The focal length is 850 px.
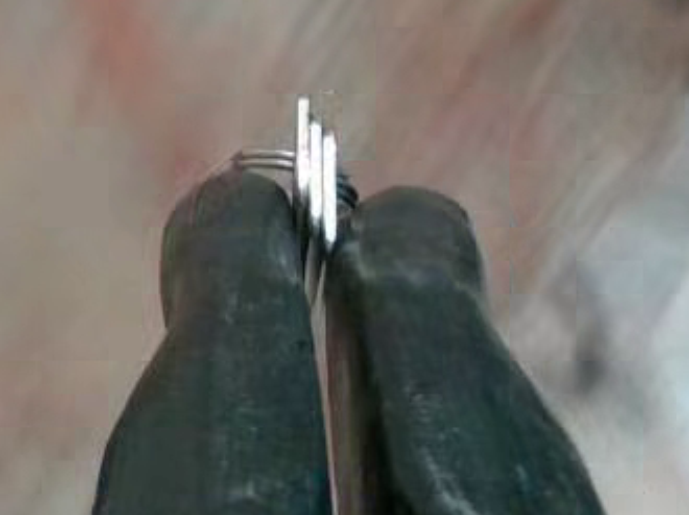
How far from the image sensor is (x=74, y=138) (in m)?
0.334

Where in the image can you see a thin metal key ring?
[314, 163]

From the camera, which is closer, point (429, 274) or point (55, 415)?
point (429, 274)

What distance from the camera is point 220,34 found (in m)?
0.371

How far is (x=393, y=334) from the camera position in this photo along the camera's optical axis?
0.070 meters

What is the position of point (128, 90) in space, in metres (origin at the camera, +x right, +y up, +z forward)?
(-0.091, 0.070, 0.344)

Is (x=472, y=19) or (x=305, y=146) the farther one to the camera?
(x=472, y=19)

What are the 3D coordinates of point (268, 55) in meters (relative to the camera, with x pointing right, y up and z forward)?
(-0.037, 0.098, 0.403)

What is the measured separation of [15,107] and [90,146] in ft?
0.139

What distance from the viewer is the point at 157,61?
1.145 feet

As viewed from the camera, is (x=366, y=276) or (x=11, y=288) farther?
(x=11, y=288)

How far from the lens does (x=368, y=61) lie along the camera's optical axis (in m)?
0.470

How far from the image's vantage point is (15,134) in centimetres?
31.1

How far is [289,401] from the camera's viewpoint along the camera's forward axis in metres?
0.063

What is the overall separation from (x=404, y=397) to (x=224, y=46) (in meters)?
0.336

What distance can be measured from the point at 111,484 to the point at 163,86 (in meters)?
0.317

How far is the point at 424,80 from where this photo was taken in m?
0.526
